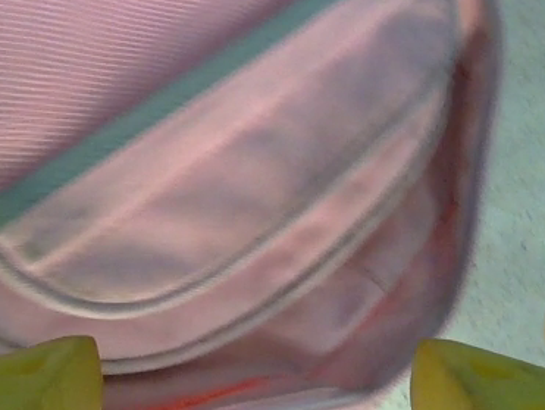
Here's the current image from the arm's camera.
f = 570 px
farther-by the surface at 503,191 vs the surface at 254,93: 200 mm
shallower of the surface at 390,182 and the surface at 504,177: the surface at 390,182
distance between the surface at 417,122 and the surface at 206,288: 112 mm
distance from camera to the surface at 417,122: 232 mm
depth at the surface at 206,288: 180 mm
viewer distance to the surface at 357,103: 211 mm
spatial distance the surface at 504,177 to the surface at 357,103: 223 mm
